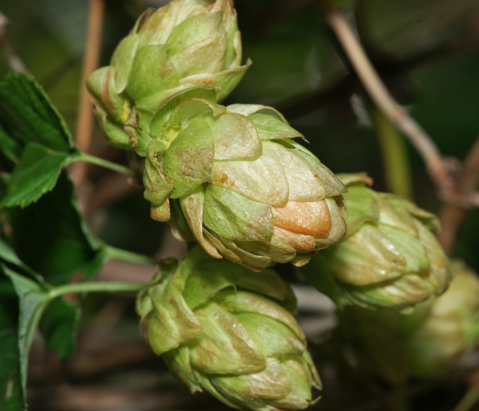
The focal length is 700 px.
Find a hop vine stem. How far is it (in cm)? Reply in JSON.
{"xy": [389, 102], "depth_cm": 15.8}
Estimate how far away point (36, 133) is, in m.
0.123
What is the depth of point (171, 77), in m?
0.104
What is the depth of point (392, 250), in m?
0.111
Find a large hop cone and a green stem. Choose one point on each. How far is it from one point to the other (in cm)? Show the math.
Large hop cone: at (238, 182), depth ≈ 9.6 cm
Green stem: at (97, 287), depth ≈ 12.2 cm
Gap in the image plane ≈ 3.0 cm
Depth gap = 12.2 - 9.6 = 2.6 cm
Total distance = √(gap in the image plane² + depth gap²) = √(3.0² + 2.6²) = 4.0 cm
